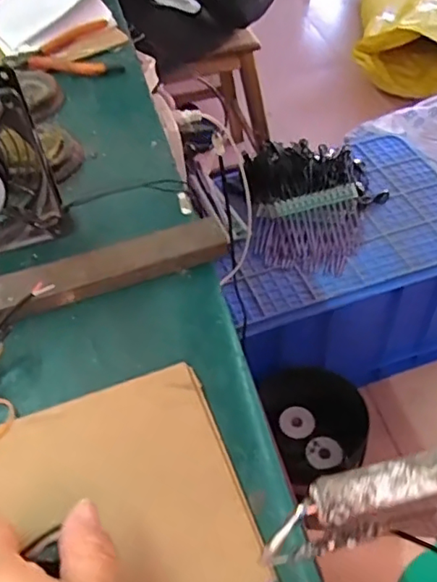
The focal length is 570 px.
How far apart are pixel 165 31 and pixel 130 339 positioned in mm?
916

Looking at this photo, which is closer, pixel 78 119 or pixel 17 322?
pixel 17 322

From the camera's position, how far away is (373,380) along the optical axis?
1175 millimetres

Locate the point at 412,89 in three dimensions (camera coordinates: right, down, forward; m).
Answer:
(0.731, -0.758, 2.140)

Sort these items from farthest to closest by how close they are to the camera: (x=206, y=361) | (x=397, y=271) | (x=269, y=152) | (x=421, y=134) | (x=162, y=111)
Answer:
(x=421, y=134), (x=269, y=152), (x=397, y=271), (x=162, y=111), (x=206, y=361)

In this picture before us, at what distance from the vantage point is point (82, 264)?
389 mm

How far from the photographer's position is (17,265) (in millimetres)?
419

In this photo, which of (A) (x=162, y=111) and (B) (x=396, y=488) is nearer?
(B) (x=396, y=488)

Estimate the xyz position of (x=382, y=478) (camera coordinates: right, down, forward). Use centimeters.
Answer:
(5.4, 6.2, 18.7)

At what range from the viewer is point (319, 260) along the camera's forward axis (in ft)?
3.36

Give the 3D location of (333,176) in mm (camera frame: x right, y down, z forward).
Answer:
(221, -219, 1095)

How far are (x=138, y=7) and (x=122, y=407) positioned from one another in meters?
0.97

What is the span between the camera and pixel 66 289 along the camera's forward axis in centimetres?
37.9

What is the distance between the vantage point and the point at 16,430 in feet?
1.04

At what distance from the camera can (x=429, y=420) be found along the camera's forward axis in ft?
6.18

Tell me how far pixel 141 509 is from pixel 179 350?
10.2 centimetres

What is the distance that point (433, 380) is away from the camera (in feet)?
5.94

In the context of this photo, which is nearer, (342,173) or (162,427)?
(162,427)

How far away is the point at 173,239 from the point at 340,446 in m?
0.77

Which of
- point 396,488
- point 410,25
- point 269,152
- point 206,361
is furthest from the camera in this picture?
point 410,25

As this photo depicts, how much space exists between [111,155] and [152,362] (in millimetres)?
221

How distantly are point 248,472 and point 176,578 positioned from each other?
6.3 centimetres

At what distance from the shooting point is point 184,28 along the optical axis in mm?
1094
